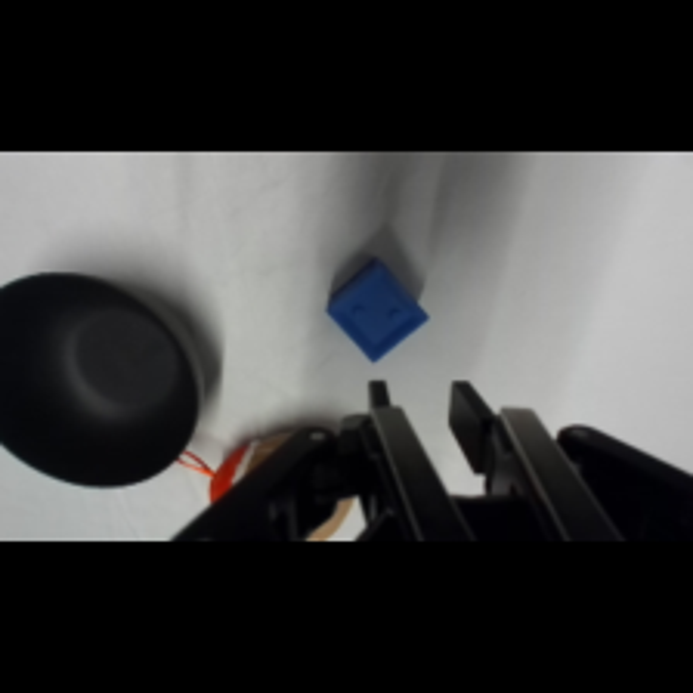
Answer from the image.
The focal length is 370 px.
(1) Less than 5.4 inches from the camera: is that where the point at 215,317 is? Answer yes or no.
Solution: no
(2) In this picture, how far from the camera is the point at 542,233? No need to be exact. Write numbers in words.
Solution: twelve inches
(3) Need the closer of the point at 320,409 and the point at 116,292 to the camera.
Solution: the point at 116,292
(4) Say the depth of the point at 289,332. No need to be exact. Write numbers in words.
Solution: thirteen inches
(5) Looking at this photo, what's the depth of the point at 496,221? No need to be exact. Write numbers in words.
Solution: twelve inches
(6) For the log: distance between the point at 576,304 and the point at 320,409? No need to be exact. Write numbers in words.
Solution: ten inches
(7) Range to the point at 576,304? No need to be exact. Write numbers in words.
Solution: thirteen inches
